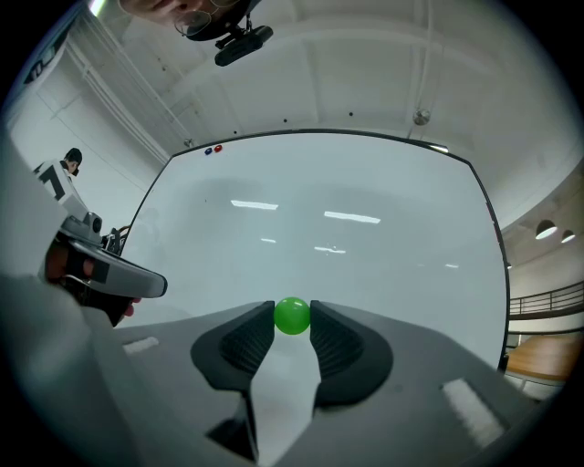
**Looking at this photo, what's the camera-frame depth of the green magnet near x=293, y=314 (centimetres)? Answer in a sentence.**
The green magnet near x=293, y=314 lies at roughly 10.0 centimetres from the camera.

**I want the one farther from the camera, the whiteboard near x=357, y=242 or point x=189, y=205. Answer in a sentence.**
Of the two, the whiteboard near x=357, y=242 and point x=189, y=205, the farther is point x=189, y=205.

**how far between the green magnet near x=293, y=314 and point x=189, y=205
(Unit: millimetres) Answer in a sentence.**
The straight-line distance between the green magnet near x=293, y=314 and point x=189, y=205 is 357 millimetres.

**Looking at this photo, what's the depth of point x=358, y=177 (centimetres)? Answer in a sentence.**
The camera sees point x=358, y=177 at a depth of 25.1 centimetres.

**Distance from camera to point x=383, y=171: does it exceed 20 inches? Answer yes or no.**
No.

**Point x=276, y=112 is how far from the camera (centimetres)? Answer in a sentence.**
In this image, the depth of point x=276, y=112 is roughly 178.4 centimetres.

